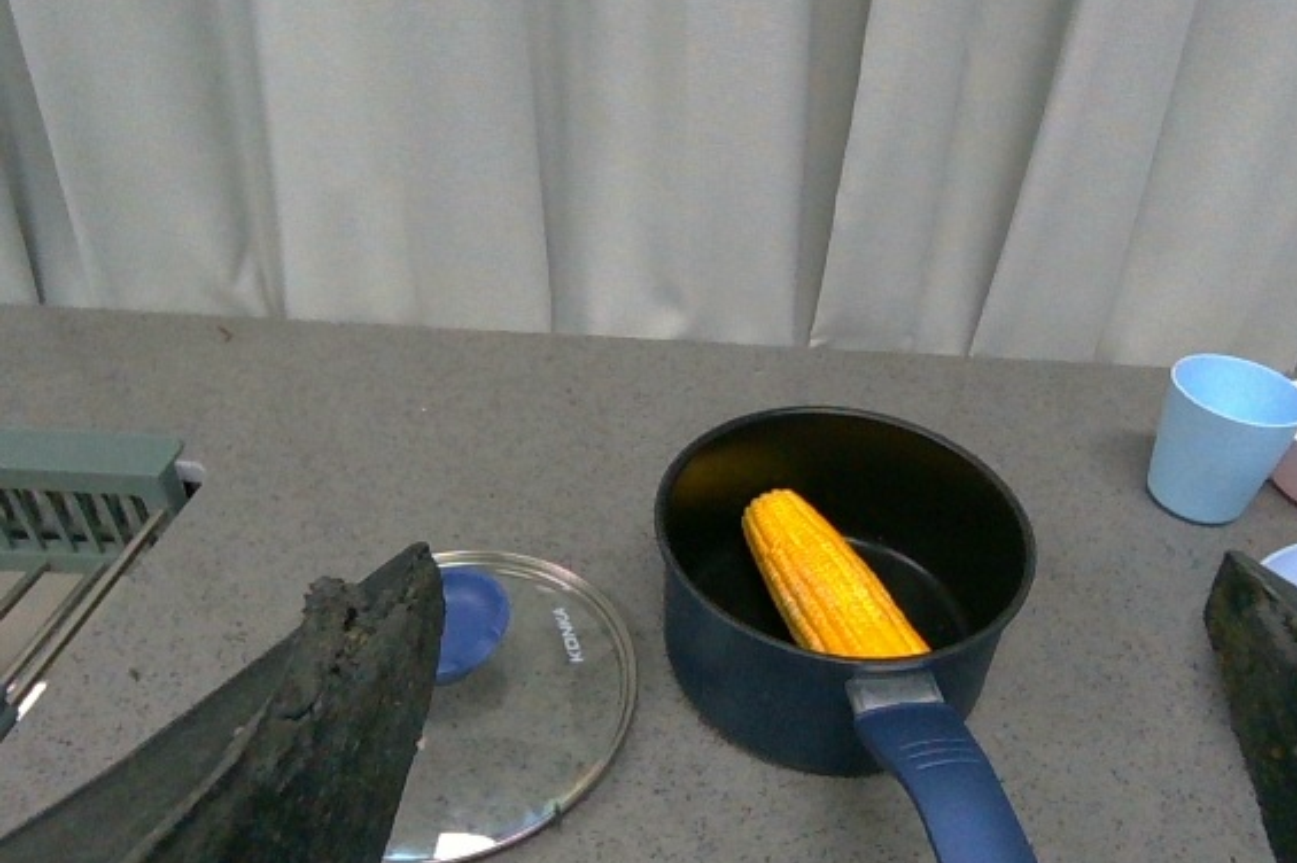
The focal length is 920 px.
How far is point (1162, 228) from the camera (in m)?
0.665
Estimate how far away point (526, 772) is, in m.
0.386
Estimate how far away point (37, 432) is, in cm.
56.4
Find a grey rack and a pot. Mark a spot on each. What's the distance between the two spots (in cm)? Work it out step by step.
Grey rack: pixel (81, 499), depth ≈ 55.5 cm
Pot: pixel (760, 650), depth ≈ 35.3 cm
Offset across the image ≈ 41.1 cm
Depth offset = 55.5 - 35.3 = 20.2 cm
Straight-line distance = sqrt(offset across the image^2 + depth offset^2) = sqrt(41.1^2 + 20.2^2) = 45.8 cm
